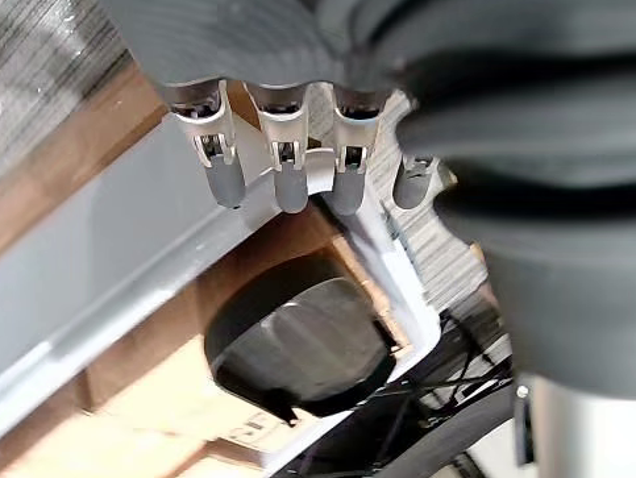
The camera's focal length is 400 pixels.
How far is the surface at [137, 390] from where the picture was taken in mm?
345

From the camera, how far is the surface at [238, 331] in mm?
309

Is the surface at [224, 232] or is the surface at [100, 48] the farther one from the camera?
surface at [100, 48]

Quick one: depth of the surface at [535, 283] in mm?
60

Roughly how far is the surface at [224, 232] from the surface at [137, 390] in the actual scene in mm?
163

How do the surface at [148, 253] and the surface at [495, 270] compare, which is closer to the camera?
surface at [495, 270]

